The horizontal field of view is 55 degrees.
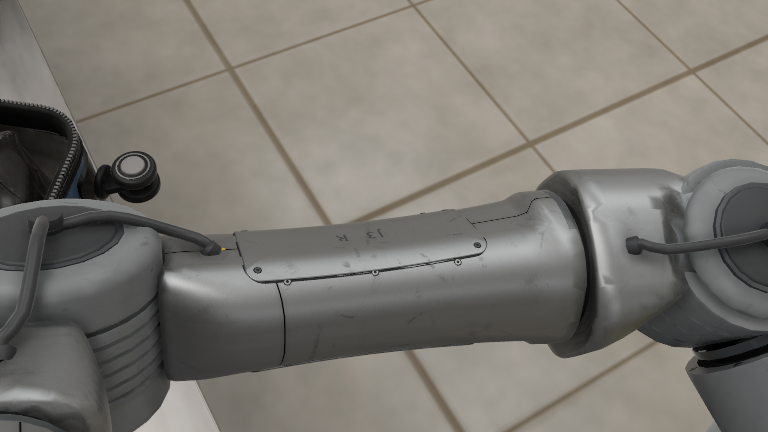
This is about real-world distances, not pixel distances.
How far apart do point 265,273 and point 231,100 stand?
167.1cm

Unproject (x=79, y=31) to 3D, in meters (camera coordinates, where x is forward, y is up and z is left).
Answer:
(2.051, 0.517, 0.853)

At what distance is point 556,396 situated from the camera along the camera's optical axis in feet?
5.188

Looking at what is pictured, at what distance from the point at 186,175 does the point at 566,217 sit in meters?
1.528

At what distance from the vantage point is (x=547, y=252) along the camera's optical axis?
0.398 m

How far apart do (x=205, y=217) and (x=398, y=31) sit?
2.705 ft

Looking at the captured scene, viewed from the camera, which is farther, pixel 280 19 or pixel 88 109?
pixel 280 19

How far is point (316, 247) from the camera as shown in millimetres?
384

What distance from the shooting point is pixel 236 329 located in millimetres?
354

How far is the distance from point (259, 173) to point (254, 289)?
1509 millimetres

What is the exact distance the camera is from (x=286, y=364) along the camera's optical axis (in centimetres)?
38.1

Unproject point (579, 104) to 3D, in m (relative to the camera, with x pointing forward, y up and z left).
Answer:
(2.054, 0.313, -0.548)

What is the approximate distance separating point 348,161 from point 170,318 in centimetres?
154.0

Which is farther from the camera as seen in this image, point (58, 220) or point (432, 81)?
point (432, 81)

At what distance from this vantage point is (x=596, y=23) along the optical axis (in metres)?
2.244

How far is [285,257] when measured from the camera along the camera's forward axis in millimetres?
372

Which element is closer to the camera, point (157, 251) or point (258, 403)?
point (157, 251)

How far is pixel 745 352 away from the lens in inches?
17.16

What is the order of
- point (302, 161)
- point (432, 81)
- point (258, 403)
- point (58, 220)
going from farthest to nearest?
1. point (432, 81)
2. point (302, 161)
3. point (258, 403)
4. point (58, 220)

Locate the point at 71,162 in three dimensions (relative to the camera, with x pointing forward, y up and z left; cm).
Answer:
(71.2, 5.2, 30.4)

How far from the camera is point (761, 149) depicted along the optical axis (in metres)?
2.018

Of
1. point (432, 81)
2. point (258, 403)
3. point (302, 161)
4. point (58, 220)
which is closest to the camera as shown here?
point (58, 220)

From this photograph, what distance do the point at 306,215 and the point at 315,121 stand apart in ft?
0.977
